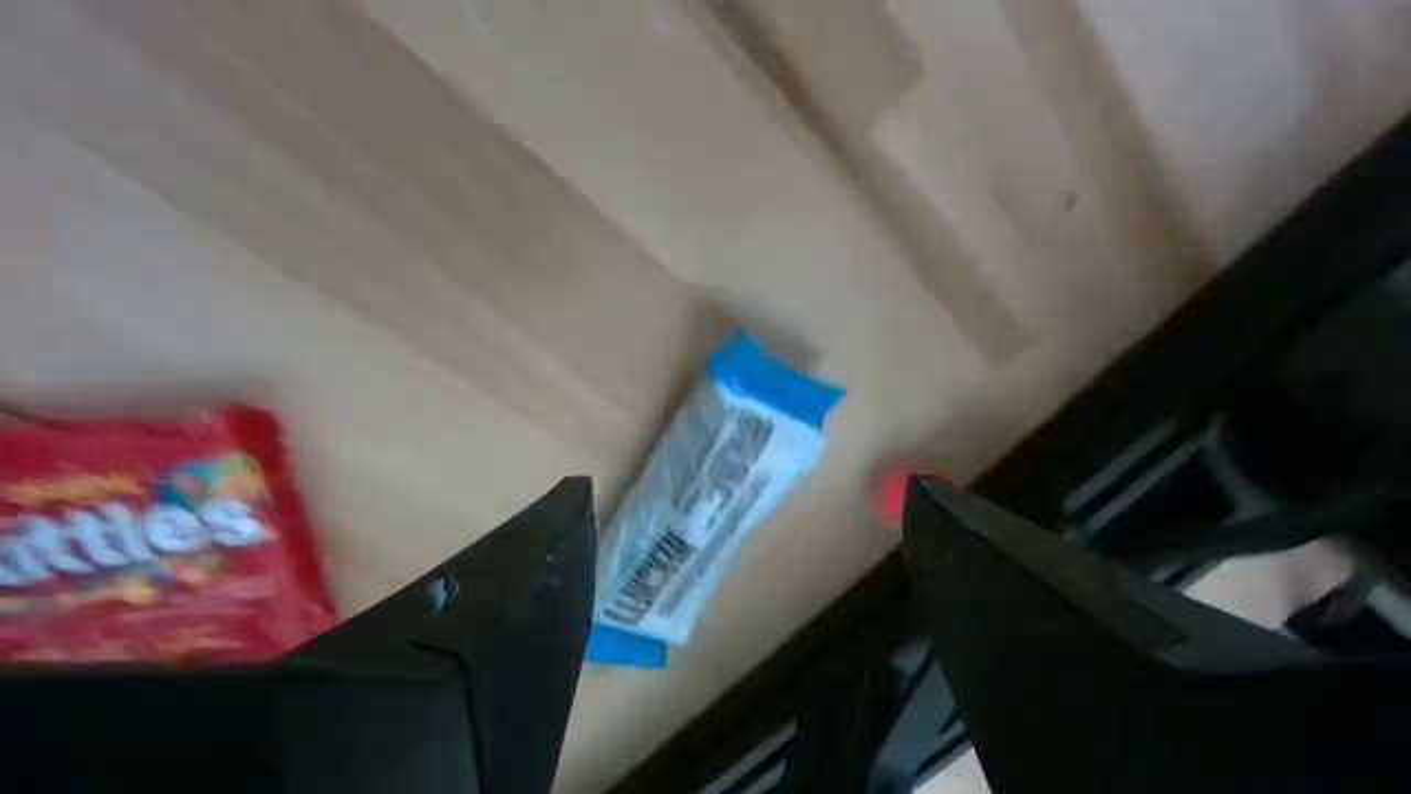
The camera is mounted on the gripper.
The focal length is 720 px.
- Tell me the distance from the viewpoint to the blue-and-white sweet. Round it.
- The range from the camera to the blue-and-white sweet is 16cm.
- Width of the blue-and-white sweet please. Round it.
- The real width of the blue-and-white sweet is roughly 3cm.
